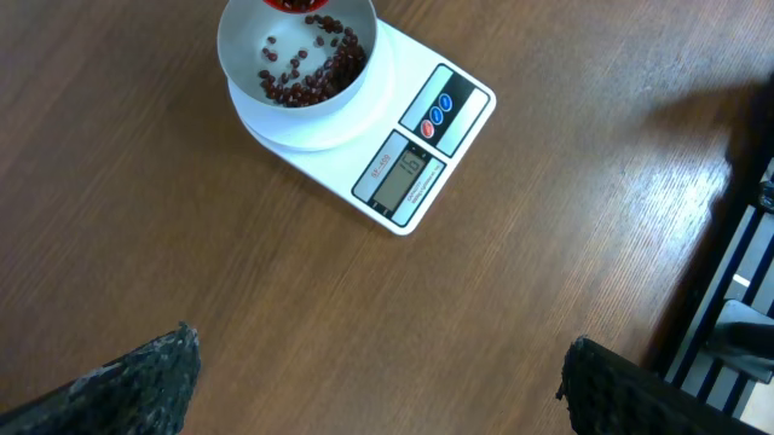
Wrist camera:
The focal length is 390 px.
Q1. Along the line the hand is pointing, how far ahead of the fingertips does the scale at <388, 145> lie, in millimetres?
A1. Still 259 millimetres.

Q2. Along the line the hand is pointing, how far ahead of the fingertips does the grey LCD display at <406, 169> lie, in millimetres?
A2. Still 249 millimetres.

Q3. What's the sideways correction so the jaws line up with the grey LCD display at <406, 169>, in millimetres?
A3. About 16 millimetres to the right.

